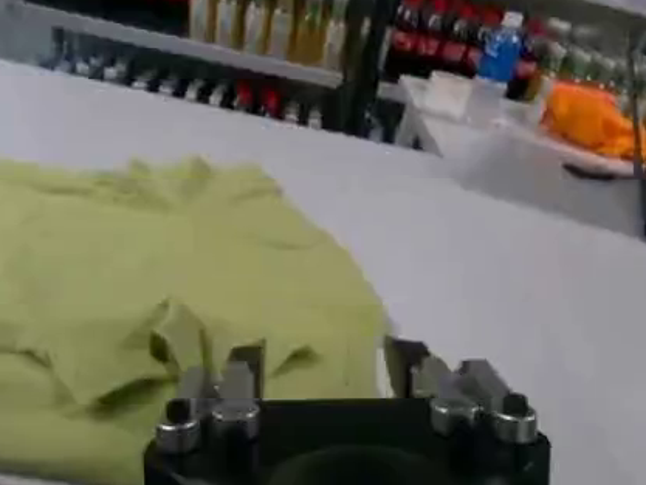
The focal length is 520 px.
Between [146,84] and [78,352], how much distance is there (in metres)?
1.326

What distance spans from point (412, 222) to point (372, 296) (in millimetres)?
169

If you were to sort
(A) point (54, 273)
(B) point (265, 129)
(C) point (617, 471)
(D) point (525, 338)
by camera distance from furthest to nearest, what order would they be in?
(B) point (265, 129), (D) point (525, 338), (A) point (54, 273), (C) point (617, 471)

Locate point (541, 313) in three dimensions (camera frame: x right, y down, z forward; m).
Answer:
(0.193, 0.063, 0.455)

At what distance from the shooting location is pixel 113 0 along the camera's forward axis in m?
1.330

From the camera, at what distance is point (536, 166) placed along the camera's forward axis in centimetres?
85.5

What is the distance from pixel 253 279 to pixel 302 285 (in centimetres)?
3.9

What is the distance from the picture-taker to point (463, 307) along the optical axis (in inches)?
17.19

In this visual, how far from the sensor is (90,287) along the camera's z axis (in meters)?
0.347

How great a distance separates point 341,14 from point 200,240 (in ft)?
3.650

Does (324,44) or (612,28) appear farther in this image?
(612,28)

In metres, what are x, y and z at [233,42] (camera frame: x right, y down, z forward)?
(-0.241, -0.534, 1.373)

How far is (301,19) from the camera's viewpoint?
53.37 inches

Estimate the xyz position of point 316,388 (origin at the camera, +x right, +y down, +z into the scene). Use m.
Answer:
(-0.004, 0.090, 0.318)

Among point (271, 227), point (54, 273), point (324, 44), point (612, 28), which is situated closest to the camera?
point (54, 273)

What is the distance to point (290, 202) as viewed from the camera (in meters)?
0.530

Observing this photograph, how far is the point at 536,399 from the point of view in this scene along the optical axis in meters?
0.356

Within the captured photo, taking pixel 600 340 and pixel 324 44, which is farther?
pixel 324 44

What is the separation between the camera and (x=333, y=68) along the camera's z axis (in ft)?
4.601

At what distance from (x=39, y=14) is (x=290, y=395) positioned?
1412 millimetres

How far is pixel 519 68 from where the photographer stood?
1421mm

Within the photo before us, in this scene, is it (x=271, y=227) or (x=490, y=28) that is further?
(x=490, y=28)

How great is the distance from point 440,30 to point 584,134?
54.3 cm
